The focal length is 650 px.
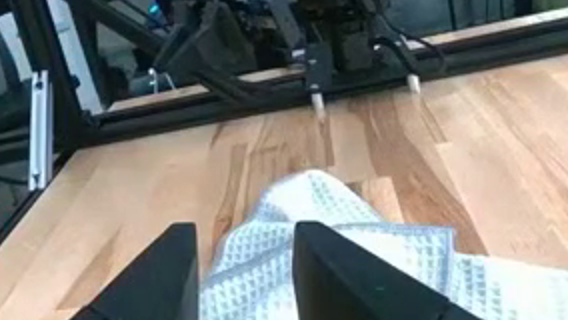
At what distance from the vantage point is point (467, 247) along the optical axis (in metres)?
0.43

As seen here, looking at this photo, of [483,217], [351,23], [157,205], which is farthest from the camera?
[351,23]

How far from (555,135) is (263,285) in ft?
0.96

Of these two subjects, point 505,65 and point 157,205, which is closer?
point 157,205

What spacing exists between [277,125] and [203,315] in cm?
34.4

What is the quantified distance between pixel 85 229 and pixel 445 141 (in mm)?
324

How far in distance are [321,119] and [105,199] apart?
24.4cm

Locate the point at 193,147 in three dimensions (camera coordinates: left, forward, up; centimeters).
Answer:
(10.1, 70.6, 1.4)

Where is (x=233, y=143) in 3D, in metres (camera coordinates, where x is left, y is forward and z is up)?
(0.055, 0.688, 0.018)

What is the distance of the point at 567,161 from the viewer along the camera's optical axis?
0.52 metres

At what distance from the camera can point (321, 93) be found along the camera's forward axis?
2.463 ft

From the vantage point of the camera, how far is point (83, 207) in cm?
61.1

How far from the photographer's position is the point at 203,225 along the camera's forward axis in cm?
52.6

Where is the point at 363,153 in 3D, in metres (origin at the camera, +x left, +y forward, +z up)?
(-0.068, 0.601, 0.007)

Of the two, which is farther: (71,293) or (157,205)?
(157,205)

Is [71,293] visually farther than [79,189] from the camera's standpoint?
No

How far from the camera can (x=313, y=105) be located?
762 mm

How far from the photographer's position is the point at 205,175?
626 mm

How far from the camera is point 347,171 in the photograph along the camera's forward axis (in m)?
0.57

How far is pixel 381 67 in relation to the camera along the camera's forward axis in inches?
30.03

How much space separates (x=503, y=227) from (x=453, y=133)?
17.3cm

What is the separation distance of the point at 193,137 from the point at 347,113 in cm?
17.3

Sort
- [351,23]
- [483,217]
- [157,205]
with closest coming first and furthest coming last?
[483,217] < [157,205] < [351,23]
